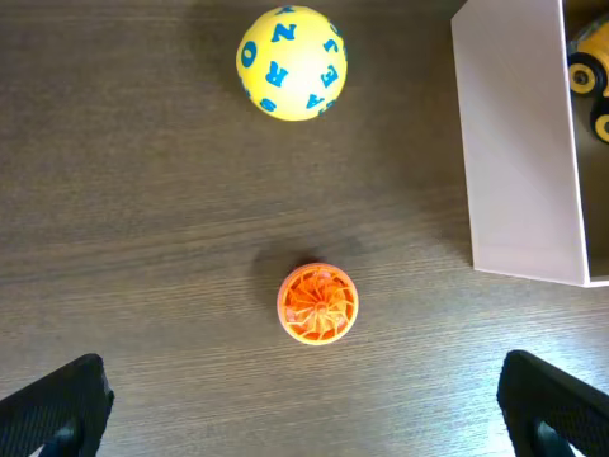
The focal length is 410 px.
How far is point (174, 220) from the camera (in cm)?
27.6
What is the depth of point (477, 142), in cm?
27.8
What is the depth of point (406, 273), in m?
0.293
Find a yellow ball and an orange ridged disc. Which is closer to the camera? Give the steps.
Yellow ball: at (291, 52), depth ≈ 22.3 cm
Orange ridged disc: at (316, 304), depth ≈ 25.7 cm
Depths: 22.3 < 25.7
Closer to the camera: yellow ball
